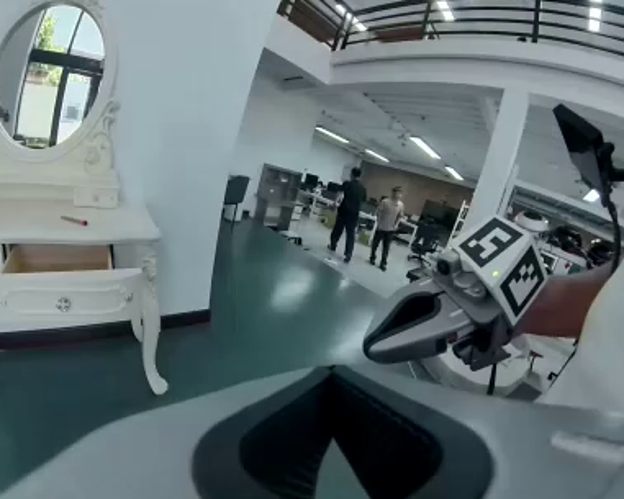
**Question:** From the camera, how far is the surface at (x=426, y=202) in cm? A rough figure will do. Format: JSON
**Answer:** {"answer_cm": 446}

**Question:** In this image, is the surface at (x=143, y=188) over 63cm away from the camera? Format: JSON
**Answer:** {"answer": true}

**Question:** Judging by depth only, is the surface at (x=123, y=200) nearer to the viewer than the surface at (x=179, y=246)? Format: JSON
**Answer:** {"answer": true}

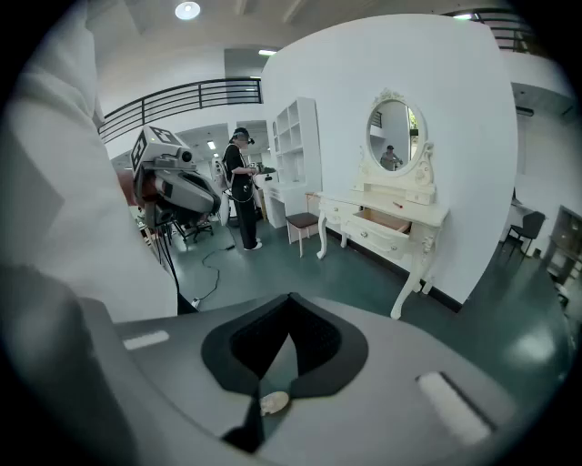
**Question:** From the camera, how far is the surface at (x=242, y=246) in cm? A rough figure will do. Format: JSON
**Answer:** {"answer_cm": 202}

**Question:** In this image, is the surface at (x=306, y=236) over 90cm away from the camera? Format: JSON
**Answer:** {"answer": true}

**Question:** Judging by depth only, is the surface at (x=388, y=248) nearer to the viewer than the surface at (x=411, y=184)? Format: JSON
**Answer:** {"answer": true}

